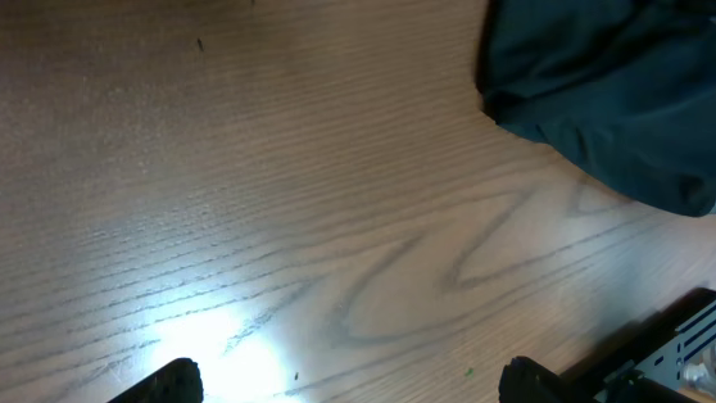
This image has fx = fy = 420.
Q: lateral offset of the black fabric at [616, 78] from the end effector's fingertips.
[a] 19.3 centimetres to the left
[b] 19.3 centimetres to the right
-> [b]
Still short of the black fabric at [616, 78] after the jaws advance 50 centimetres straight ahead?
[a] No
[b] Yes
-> [a]
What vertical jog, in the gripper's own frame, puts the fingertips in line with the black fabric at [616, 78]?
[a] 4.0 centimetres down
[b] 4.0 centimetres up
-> [b]
